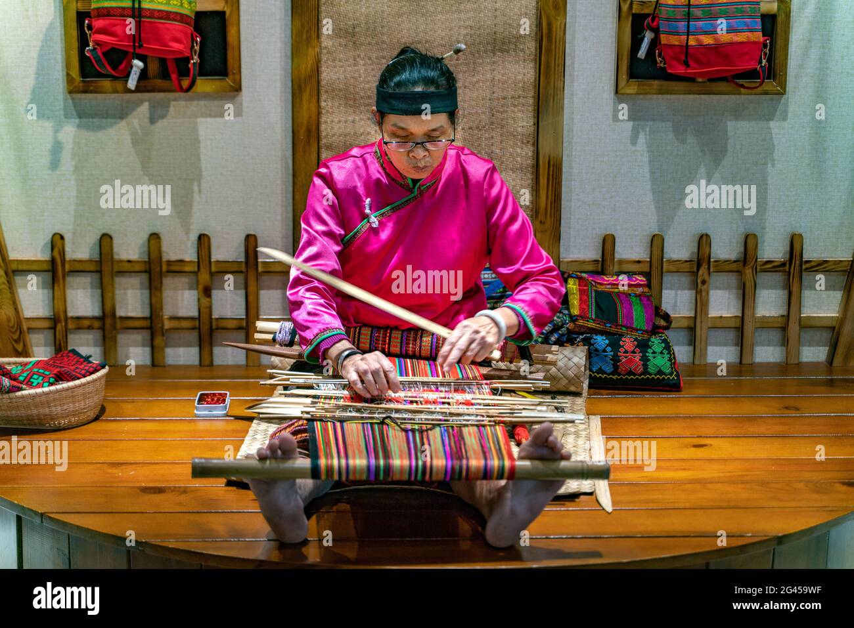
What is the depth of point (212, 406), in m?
3.891
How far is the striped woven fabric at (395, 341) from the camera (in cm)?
328.7
